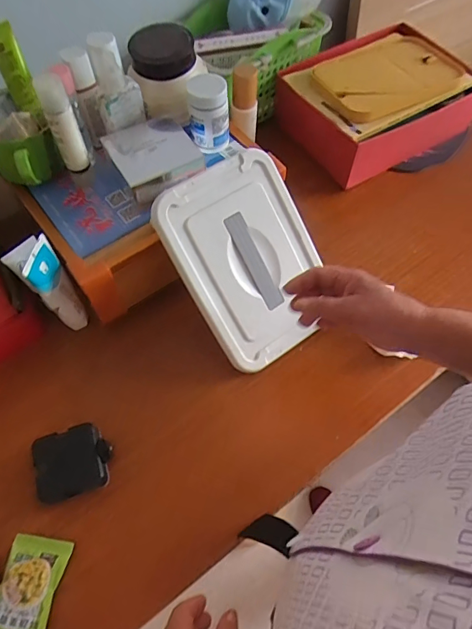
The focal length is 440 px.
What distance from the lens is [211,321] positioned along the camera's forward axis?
0.55 m

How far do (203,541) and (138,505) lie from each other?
0.274 ft

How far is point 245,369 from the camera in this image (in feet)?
1.87

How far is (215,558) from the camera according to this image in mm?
489

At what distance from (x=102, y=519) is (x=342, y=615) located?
0.35 m

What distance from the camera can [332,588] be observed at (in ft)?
0.81

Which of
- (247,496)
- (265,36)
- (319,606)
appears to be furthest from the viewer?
(265,36)

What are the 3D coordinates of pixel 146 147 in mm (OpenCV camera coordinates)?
(-114, -212, 563)

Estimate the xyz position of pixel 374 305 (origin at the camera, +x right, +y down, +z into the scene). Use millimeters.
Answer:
(133, -9, 427)

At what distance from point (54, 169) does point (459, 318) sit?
51.0 centimetres

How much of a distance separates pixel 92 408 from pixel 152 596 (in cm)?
21.9

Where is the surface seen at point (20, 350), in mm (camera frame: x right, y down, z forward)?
(-275, 46, 565)

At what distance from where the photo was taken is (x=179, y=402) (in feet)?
1.83

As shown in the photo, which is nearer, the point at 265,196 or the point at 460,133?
the point at 265,196

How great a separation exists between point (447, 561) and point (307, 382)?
15.31 inches

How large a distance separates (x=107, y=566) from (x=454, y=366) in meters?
0.41

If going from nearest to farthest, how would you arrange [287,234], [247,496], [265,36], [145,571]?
[145,571] < [247,496] < [287,234] < [265,36]

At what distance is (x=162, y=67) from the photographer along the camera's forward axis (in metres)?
0.60

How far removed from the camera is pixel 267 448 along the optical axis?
0.55 metres

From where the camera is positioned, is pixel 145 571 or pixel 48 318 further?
pixel 48 318

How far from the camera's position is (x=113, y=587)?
0.46 metres

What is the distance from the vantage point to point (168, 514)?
508 mm

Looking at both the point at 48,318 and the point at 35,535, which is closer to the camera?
the point at 35,535
